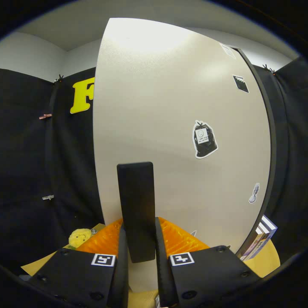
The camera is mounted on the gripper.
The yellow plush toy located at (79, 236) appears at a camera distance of 19 inches.
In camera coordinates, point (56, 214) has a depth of 28 inches.
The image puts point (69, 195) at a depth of 31 inches.
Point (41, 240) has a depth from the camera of 20 inches.
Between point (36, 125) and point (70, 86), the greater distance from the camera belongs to point (70, 86).
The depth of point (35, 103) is 25 inches.
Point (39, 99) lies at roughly 26 inches from the camera.
